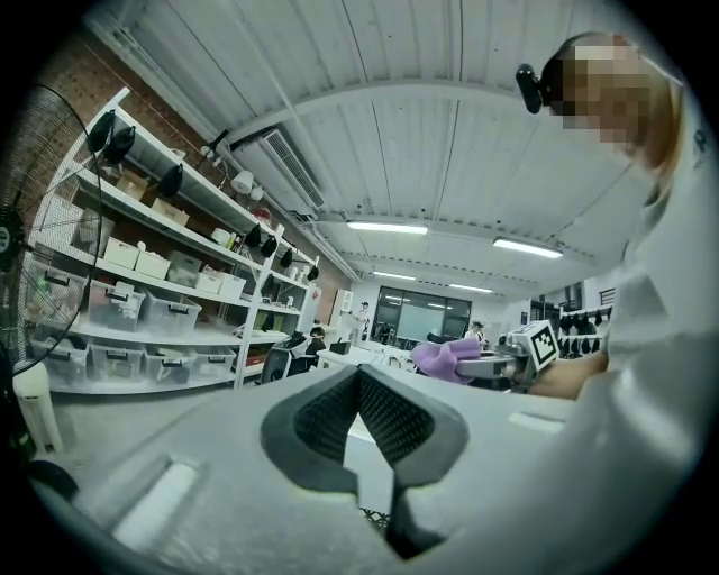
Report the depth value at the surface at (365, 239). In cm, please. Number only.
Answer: 366.2
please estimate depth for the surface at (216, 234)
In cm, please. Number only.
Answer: 129.3
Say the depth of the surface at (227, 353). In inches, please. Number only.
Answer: 53.4
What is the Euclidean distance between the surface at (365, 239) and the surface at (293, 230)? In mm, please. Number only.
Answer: 1541
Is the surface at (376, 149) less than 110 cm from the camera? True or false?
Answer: False
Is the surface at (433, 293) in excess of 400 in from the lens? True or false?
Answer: False
